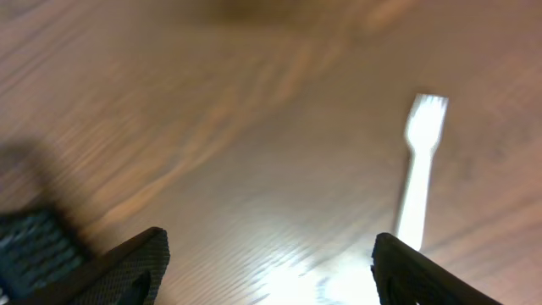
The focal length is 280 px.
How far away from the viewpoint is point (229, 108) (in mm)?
287

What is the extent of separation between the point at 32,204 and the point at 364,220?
0.375 m

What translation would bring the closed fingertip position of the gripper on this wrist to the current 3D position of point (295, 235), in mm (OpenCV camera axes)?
(29, 56, 199)

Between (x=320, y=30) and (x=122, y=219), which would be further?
(x=122, y=219)

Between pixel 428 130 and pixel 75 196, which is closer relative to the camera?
pixel 428 130

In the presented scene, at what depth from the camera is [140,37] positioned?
0.943ft

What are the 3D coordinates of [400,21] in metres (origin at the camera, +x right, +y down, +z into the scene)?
(0.129, -0.126, 0.266)

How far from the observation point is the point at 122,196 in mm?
306

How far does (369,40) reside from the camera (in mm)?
270

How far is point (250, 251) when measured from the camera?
30.0 centimetres

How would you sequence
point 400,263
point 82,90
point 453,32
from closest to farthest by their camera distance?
point 400,263
point 453,32
point 82,90

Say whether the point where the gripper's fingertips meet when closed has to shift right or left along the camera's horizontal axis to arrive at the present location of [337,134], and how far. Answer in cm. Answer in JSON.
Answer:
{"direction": "right", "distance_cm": 7.1}

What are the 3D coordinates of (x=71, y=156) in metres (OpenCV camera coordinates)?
(-0.221, 0.006, 0.306)

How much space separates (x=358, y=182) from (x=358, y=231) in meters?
0.053

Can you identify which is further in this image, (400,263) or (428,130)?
(428,130)

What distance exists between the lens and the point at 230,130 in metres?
0.289

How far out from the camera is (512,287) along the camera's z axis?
0.921ft

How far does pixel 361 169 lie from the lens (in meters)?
0.282

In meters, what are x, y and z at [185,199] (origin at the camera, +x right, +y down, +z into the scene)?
(-0.091, 0.053, 0.300)

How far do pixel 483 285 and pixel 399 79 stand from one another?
232mm

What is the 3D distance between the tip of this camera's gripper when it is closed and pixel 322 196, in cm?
20.2

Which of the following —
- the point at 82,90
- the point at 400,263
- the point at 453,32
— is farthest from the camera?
the point at 82,90

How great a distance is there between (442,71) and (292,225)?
8.49 inches

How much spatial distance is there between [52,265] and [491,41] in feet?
1.560

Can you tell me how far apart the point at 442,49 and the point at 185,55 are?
0.844 ft

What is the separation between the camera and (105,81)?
11.60 inches

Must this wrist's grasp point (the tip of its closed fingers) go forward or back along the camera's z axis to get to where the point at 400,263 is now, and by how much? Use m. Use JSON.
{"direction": "back", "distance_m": 0.019}
